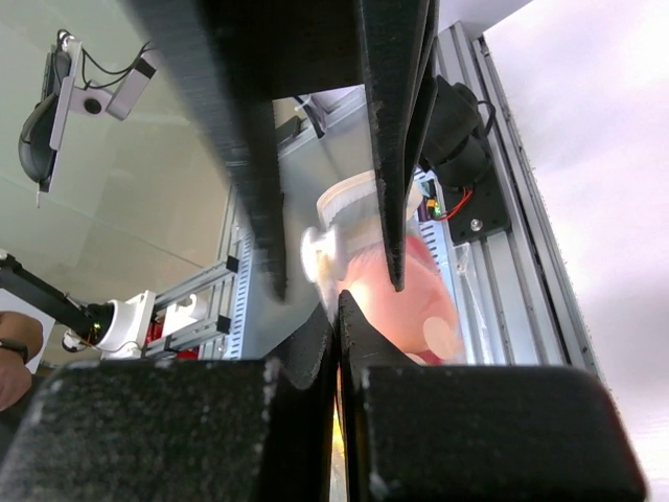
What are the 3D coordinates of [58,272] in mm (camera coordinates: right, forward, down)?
(-1022, 1469, 73)

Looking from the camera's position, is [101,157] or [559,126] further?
[101,157]

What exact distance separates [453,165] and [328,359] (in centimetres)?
43.5

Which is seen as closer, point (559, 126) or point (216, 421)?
point (216, 421)

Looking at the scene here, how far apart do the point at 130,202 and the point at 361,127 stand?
1.153 meters

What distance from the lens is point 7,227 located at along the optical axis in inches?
52.01

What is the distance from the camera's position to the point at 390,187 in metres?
0.116

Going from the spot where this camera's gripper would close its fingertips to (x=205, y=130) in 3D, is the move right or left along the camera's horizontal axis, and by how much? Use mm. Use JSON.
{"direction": "left", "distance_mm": 36}

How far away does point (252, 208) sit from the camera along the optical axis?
12.4 centimetres

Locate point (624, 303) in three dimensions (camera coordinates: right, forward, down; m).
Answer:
(0.250, 0.354, 0.045)

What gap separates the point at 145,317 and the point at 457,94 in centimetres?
77.1

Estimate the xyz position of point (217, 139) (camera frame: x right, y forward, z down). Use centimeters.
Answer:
(-3.4, 11.5, -3.2)

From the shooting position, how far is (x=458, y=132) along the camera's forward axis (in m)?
0.432

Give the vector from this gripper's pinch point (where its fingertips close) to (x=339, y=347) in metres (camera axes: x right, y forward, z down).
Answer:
(0.001, -0.055, 0.005)

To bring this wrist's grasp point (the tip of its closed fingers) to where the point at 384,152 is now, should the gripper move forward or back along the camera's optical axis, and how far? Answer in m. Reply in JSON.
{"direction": "back", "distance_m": 0.041}

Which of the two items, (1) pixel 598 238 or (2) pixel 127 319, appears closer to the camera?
(1) pixel 598 238

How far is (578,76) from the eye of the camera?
0.477m

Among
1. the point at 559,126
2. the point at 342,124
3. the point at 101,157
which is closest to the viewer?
the point at 559,126

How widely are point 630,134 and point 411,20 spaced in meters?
0.423

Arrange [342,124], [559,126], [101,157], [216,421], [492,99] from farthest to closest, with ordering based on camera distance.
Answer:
1. [101,157]
2. [342,124]
3. [492,99]
4. [559,126]
5. [216,421]

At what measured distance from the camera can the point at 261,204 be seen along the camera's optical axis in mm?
125

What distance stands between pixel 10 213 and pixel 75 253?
0.239 metres

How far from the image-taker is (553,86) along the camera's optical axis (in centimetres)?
49.4

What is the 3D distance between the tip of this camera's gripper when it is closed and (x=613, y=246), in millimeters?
346

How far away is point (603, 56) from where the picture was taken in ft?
1.526

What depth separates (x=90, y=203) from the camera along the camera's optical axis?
1447 mm

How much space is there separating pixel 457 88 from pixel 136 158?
1373 millimetres
